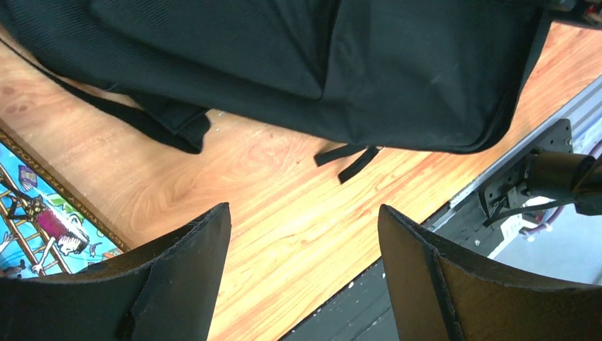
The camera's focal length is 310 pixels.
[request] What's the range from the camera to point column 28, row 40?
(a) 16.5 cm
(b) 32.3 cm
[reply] a
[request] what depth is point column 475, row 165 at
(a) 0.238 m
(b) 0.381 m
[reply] b
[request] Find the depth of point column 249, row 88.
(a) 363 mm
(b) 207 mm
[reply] b
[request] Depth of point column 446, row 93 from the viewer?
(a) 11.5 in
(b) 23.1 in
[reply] a
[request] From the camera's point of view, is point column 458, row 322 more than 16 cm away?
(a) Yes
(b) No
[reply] b
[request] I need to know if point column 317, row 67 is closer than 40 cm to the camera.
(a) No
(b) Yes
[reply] b
